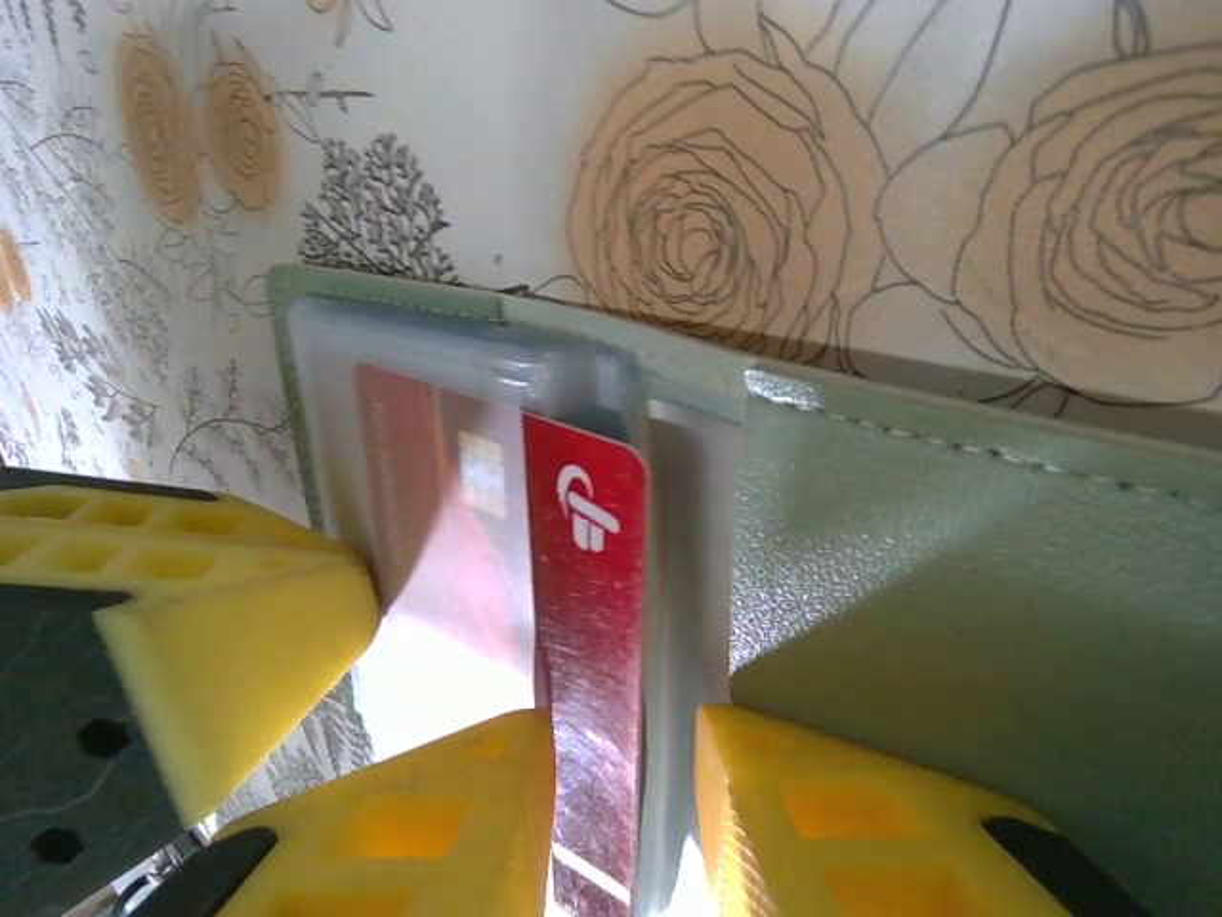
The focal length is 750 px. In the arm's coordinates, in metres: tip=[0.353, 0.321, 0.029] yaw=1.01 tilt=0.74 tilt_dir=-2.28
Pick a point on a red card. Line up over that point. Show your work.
Red card: pixel (583, 631)
Spot straight below the gripper: (631, 737)
Offset right in the picture ≈ -0.006 m
Offset up in the picture ≈ 0.013 m
Picture right, in the arm's axes = (cos(yaw), sin(yaw)) = (cos(1.01), sin(1.01)) = (0.532, 0.847)
Picture up, in the arm's axes = (-sin(yaw), cos(yaw)) = (-0.847, 0.532)
Move = offset right × picture right + offset up × picture up = -0.006 × (0.532, 0.847) + 0.013 × (-0.847, 0.532) = (-0.014, 0.002) m
Target = tip + move = (0.353, 0.321) + (-0.014, 0.002) = (0.339, 0.323) m
Distance to move = √((-0.014)² + 0.002²) = 0.014 m
Lined up already (within 0.02 m)? 0.014 < 0.02, so yes
